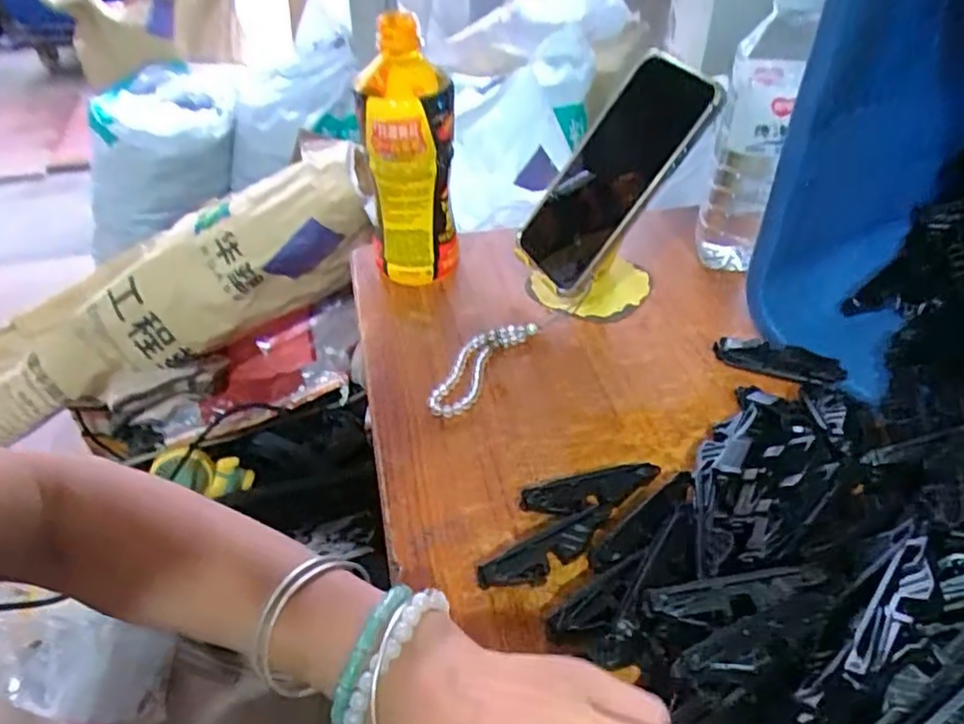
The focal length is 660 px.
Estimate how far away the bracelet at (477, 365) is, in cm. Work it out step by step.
Edges: (520, 323), (436, 416)
Real span ~ 8.7 cm
Apparent span = sqrt((520 - 436)**2 + (416 - 323)**2) = 125 px
Depth = focal length * real span / apparent span = 660 * 8.7 / 125 = 45.9 cm
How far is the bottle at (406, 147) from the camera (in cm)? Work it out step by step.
Edges: (400, 10), (409, 286)
Real span ~ 20.5 cm
Apparent span = sqrt((409 - 400)**2 + (286 - 10)**2) = 276 px
Depth = focal length * real span / apparent span = 660 * 20.5 / 276 = 49.0 cm
